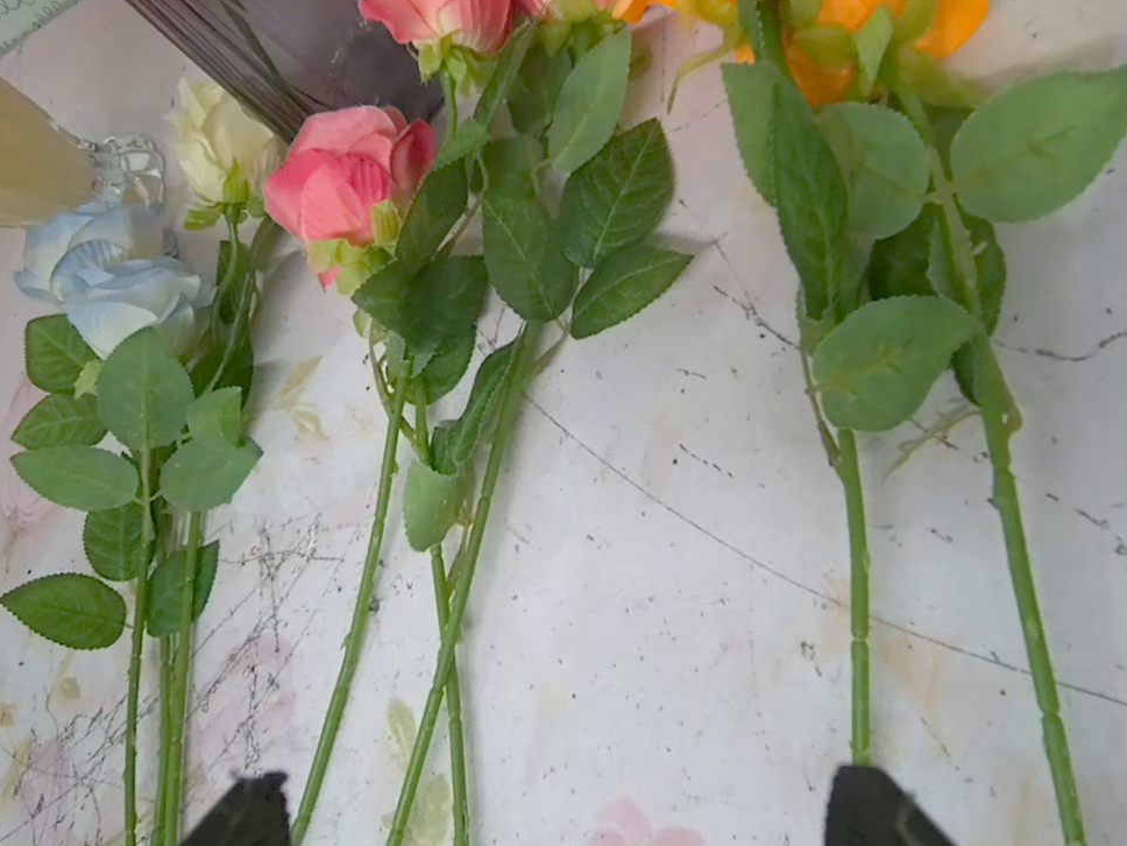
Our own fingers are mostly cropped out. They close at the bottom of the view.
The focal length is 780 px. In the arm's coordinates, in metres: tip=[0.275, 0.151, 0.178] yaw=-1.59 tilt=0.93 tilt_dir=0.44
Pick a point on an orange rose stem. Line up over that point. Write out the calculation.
Orange rose stem: pixel (998, 409)
Where the gripper would land: (841, 727)
Gap right in the image ~ 0.055 m
Gap up in the image ~ 0.075 m
Image right, in the arm's axes = (cos(yaw), sin(yaw)) = (cos(-1.59), sin(-1.59)) = (-0.019, -1.000)
Image up, in the arm's axes = (-sin(yaw), cos(yaw)) = (1.000, -0.019)
Move = gap right * image right + gap up * image up = 0.055 * (-0.019, -1.000) + 0.075 * (1.000, -0.019) = (0.074, -0.056) m
Target = tip + move = (0.275, 0.151) + (0.074, -0.056) = (0.349, 0.095) m
Distance to move = sqrt(0.074**2 + (-0.056)**2) = 0.093 m
Lined up before the move (within 0.02 m)? 0.093 >= 0.02, so no
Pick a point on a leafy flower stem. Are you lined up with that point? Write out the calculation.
Leafy flower stem: pixel (369, 570)
Where the gripper would land: (841, 727)
Gap right in the image ~ -0.183 m
Gap up in the image ~ 0.049 m
Image right, in the arm's axes = (cos(yaw), sin(yaw)) = (cos(-1.59), sin(-1.59)) = (-0.019, -1.000)
Image up, in the arm's axes = (-sin(yaw), cos(yaw)) = (1.000, -0.019)
Move = gap right * image right + gap up * image up = -0.183 * (-0.019, -1.000) + 0.049 * (1.000, -0.019) = (0.052, 0.182) m
Target = tip + move = (0.275, 0.151) + (0.052, 0.182) = (0.327, 0.333) m
Distance to move = sqrt(0.052**2 + 0.182**2) = 0.189 m
Lined up (within 0.02 m)? 0.189 >= 0.02, so no
